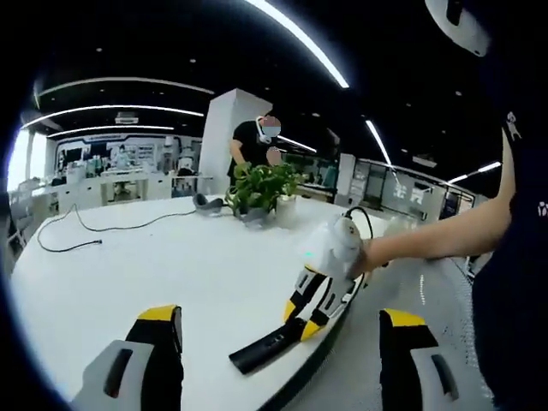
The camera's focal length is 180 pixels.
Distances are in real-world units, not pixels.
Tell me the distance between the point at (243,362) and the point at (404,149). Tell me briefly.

About 5.44 metres, straight-line.

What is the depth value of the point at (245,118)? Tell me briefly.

Approximately 2.93 metres.

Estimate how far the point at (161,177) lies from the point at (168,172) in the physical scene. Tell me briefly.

Estimated: 0.16 metres.

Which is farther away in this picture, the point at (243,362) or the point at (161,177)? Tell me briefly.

That's the point at (161,177).

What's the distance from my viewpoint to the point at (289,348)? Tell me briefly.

Roughly 0.24 metres from the viewpoint.

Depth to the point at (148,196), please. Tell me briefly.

Roughly 2.09 metres from the viewpoint.

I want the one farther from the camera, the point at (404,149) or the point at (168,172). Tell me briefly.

That would be the point at (404,149).

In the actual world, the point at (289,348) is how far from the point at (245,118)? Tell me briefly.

Looks like 3.51 metres.

